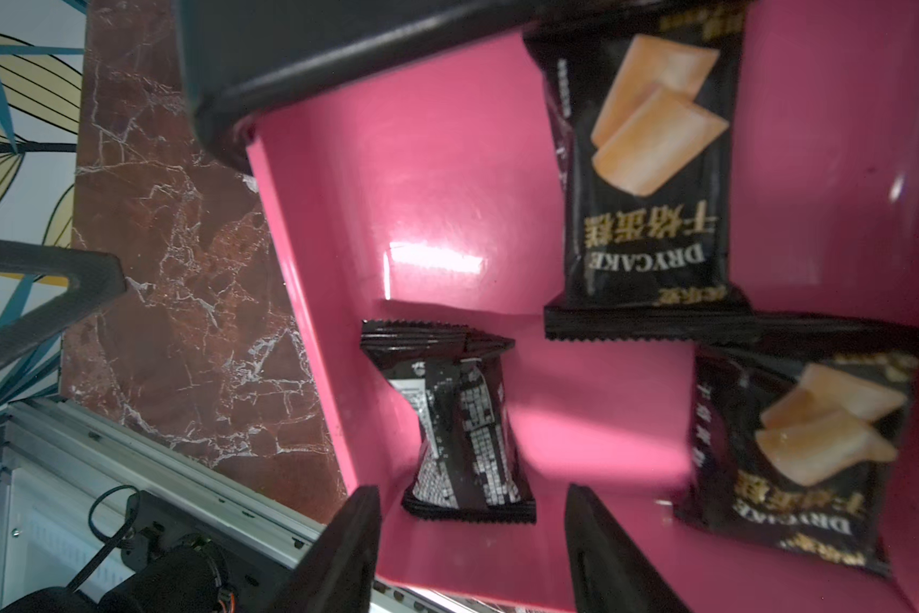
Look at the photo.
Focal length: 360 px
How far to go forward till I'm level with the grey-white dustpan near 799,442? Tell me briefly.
The camera can't see the grey-white dustpan from here.
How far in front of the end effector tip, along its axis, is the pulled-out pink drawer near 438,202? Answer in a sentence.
The forward offset of the pulled-out pink drawer near 438,202 from the gripper's fingertips along the tool axis is 57 millimetres.
